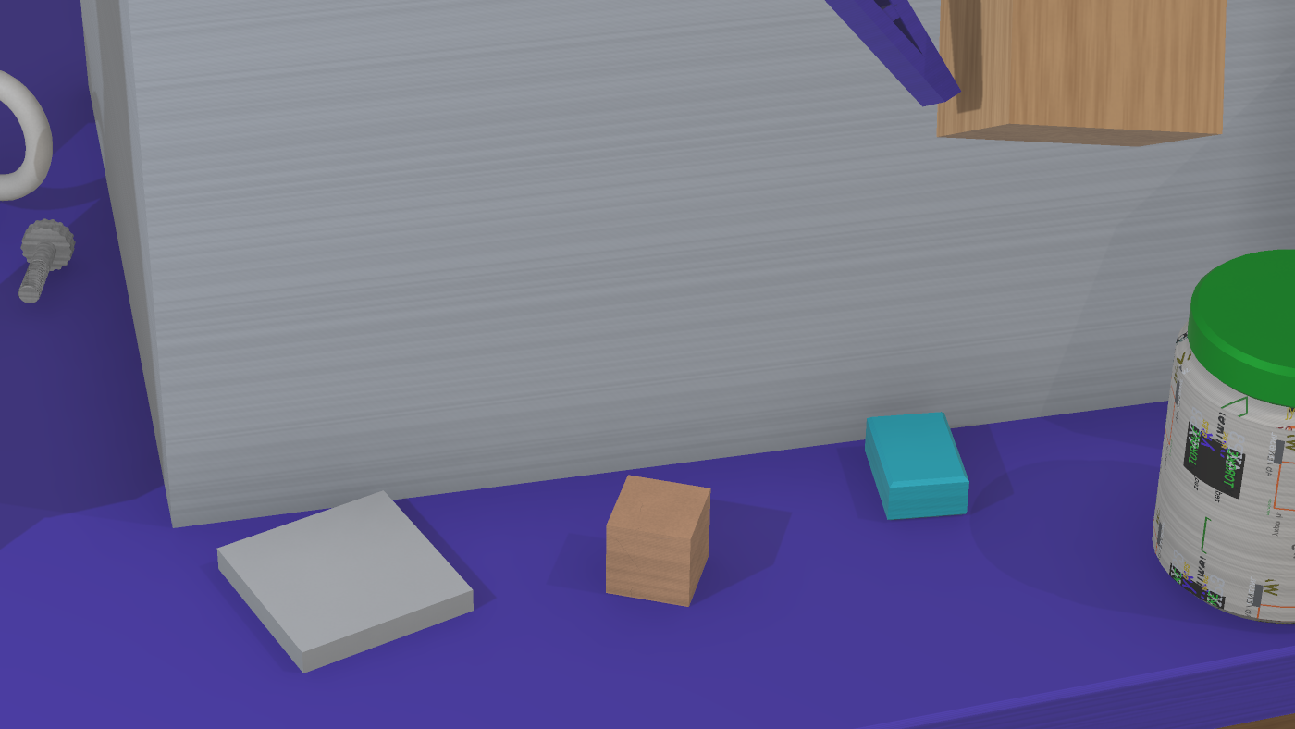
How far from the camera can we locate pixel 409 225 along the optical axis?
3.635 ft

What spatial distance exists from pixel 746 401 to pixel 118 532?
0.218 m

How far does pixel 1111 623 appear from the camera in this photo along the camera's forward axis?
112.0 centimetres

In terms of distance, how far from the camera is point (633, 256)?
113.5cm

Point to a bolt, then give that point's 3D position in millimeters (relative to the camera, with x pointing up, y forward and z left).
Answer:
(43, 254), at (41, 1267, 224)

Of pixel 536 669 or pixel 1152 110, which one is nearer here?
pixel 1152 110

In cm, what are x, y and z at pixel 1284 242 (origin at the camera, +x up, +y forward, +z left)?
(4.3, 119.4, -22.2)

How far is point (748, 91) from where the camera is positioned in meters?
1.108

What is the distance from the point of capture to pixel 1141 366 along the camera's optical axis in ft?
3.976

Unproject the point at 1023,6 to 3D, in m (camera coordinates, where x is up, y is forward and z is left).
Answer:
(0.074, 0.710, -0.078)

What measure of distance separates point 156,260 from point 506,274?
116 millimetres

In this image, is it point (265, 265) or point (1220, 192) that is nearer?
point (265, 265)

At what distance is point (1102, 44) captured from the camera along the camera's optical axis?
0.714m

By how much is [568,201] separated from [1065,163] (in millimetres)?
171

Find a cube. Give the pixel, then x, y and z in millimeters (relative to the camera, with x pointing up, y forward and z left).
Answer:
(658, 540), at (-57, 1112, -3)

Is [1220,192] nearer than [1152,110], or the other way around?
[1152,110]

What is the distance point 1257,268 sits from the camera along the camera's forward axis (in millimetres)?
1109

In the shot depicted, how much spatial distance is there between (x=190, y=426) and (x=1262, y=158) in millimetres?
375

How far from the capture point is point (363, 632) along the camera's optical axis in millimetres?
1100
